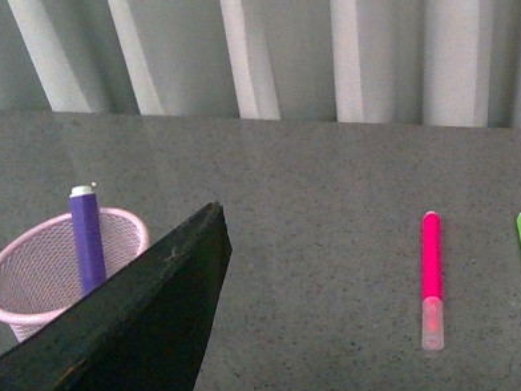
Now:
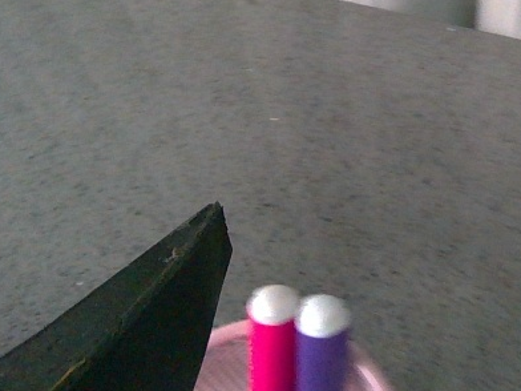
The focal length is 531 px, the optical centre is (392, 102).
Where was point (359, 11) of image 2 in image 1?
[155, 117]
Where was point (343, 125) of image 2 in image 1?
[141, 178]
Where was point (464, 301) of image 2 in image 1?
hidden
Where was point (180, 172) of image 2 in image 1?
[23, 221]
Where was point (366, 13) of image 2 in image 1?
[160, 118]
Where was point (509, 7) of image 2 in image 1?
[248, 98]
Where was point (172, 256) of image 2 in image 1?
on the gripper
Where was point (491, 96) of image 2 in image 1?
[239, 149]
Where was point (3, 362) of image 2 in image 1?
on the gripper
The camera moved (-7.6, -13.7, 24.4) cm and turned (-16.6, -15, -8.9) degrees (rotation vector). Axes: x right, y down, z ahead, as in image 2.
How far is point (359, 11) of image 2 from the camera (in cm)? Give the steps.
In image 1: (155, 117)
Lens distortion: small
Without the rotation = (155, 117) rotated by (16.6, 15, 8.9) degrees = (314, -61)
Disparity in y = -61 - 11 = -72 px
Pixels from centre = -61 - 102 = -163 px
Depth = (focal length * move down - pixels from centre * move ahead) / disparity = (531 * (-13.7) - (-163) * 24.4) / (-72) = (-7274.7 - (-3977.2)) / (-72) = -3297.5 / (-72) = 45.8 cm
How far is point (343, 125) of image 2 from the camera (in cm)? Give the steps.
In image 1: (141, 178)
Lens distortion: small
Without the rotation = (141, 178) rotated by (16.6, 15, 8.9) degrees = (298, -4)
Disparity in y = -4 - 125 = -129 px
Pixels from centre = -4 - 102 = -106 px
Depth = (focal length * move down - pixels from centre * move ahead) / disparity = (531 * (-13.7) - (-106) * 24.4) / (-129) = (-7274.7 - (-2586.4)) / (-129) = -4688.3 / (-129) = 36.3 cm
